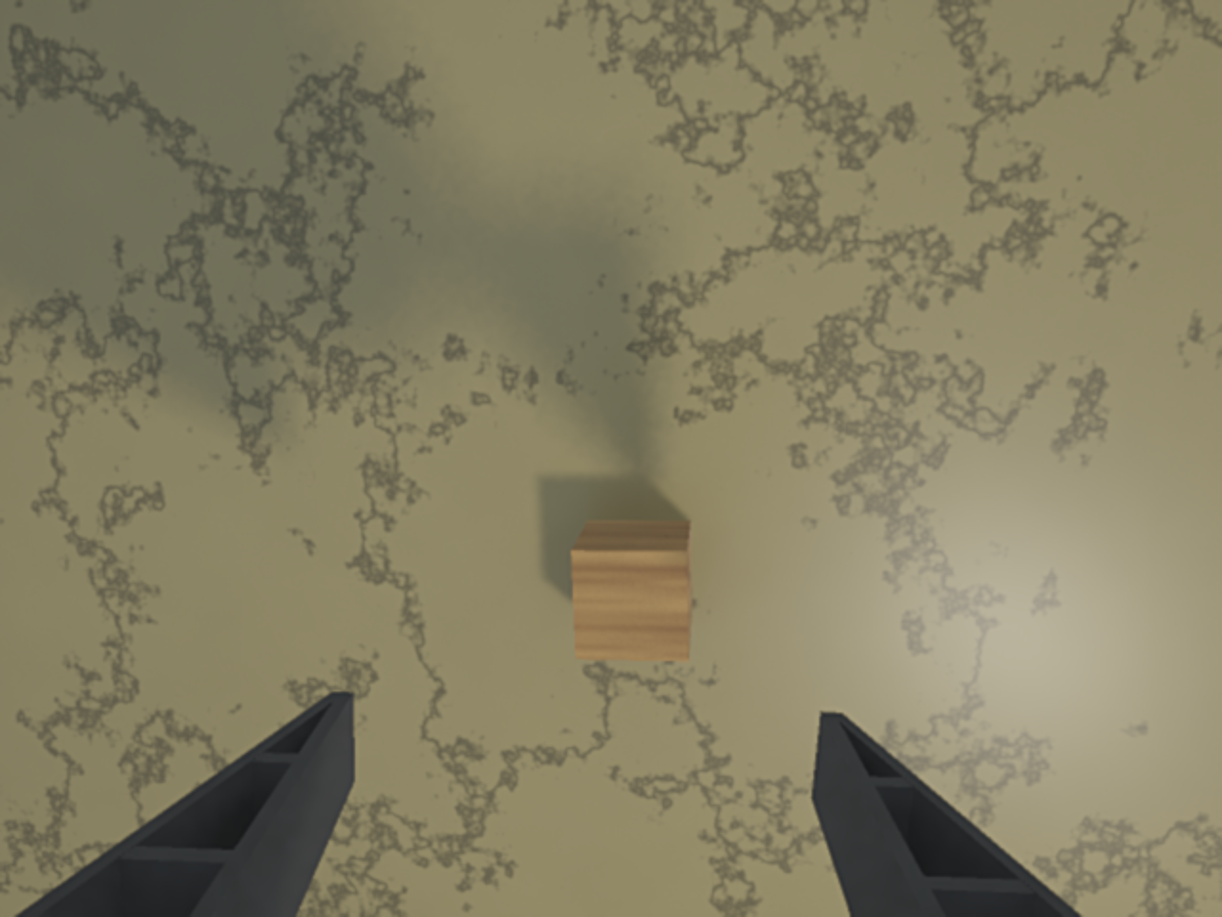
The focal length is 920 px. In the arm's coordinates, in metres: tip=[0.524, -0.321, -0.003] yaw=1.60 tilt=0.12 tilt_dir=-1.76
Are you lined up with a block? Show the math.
Block: at (632, 591)
Going straight down, the gripper lands at: (622, 618)
Offset right in the image ≈ 0.002 m
Offset up in the image ≈ 0.007 m
Image right, in the arm's axes = (cos(yaw), sin(yaw)) = (cos(1.60), sin(1.60)) = (-0.029, 1.000)
Image up, in the arm's axes = (-sin(yaw), cos(yaw)) = (-1.000, -0.029)
Move = offset right · image right + offset up · image up = 0.002 · (-0.029, 1.000) + 0.007 · (-1.000, -0.029) = (-0.007, 0.002) m
New position = tip + move = (0.524, -0.321) + (-0.007, 0.002) = (0.517, -0.319) m
Distance to move = √((-0.007)² + 0.002²) = 0.007 m
Lined up (within 0.02 m)? 0.007 < 0.02, so yes
